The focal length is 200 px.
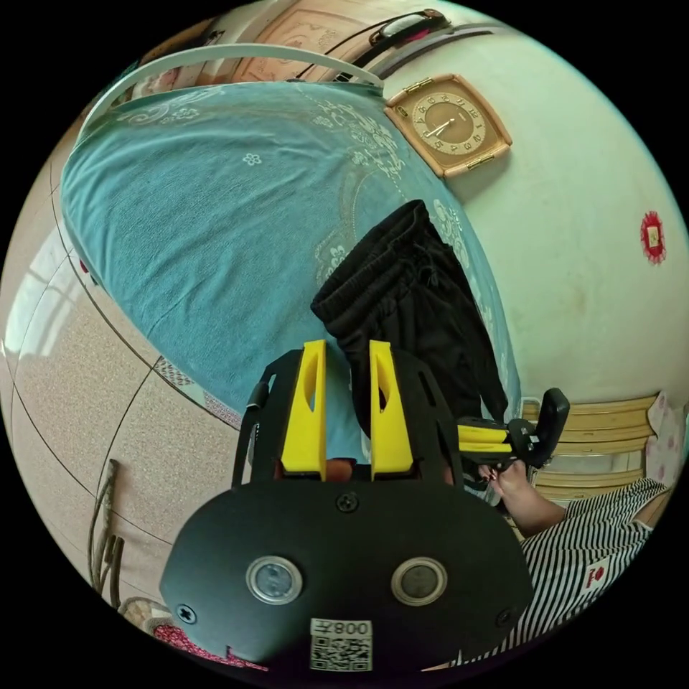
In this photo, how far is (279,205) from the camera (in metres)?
0.164

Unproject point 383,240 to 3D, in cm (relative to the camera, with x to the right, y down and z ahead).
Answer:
(4.6, -14.1, 23.6)

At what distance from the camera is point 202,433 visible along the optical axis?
19.96 inches

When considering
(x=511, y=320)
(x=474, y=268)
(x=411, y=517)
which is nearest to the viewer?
(x=411, y=517)

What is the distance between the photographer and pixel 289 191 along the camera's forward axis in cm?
17.1

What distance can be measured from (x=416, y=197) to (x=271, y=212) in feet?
1.190

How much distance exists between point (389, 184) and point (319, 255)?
25.6 centimetres

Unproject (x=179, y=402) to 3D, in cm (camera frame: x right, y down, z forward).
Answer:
(-51.1, 15.9, 47.1)

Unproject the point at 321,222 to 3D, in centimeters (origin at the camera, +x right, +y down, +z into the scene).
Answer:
(-2.9, -14.0, 19.5)

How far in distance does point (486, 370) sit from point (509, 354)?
1.823 feet

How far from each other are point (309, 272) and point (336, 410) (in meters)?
0.137

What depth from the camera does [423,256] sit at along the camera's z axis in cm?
27.4

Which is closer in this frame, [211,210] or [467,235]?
[211,210]

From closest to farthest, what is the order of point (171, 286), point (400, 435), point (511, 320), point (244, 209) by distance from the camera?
point (400, 435), point (171, 286), point (244, 209), point (511, 320)

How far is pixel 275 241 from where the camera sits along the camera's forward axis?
0.530 ft

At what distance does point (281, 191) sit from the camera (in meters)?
0.165

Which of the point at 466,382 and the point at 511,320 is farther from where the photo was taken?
the point at 511,320

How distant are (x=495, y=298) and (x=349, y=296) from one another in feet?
2.672

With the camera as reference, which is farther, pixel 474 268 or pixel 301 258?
pixel 474 268

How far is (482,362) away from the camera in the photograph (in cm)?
49.1

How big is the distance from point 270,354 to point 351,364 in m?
0.077

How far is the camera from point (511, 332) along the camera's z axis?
0.935 meters

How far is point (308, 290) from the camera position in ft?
0.596
